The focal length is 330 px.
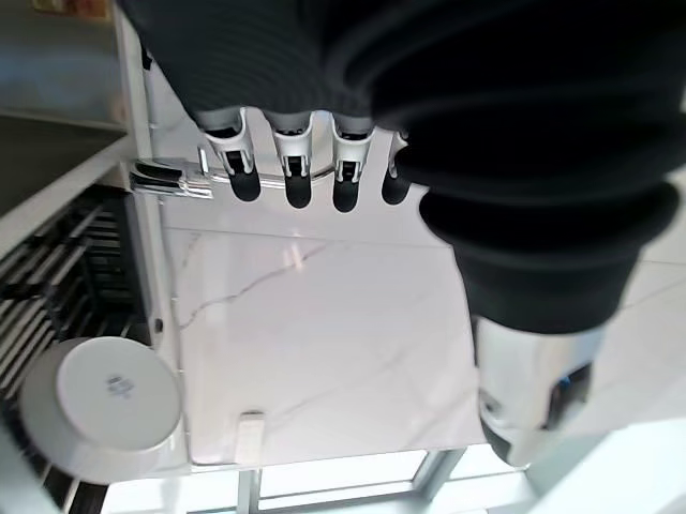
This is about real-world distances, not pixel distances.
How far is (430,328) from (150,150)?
701 millimetres

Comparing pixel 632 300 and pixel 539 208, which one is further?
pixel 632 300

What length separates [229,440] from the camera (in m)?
0.988

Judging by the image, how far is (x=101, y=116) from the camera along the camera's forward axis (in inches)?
15.58

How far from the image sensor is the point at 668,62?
4.5cm

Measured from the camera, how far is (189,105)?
8.9cm

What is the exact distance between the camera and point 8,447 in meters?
0.186

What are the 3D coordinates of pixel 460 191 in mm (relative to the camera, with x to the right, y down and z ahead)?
(22, -17, 67)

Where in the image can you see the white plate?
[102,406]

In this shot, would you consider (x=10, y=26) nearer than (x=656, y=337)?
Yes

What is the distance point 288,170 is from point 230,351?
0.708 metres

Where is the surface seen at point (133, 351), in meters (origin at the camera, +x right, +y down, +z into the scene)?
(-0.270, 0.096, 0.420)

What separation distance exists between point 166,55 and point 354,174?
0.355 feet

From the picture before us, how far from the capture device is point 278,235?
0.649 m

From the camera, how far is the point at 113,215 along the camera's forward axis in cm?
38.9

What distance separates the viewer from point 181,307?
0.628m

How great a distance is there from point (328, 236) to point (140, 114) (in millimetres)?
353

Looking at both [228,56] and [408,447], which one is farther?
[408,447]
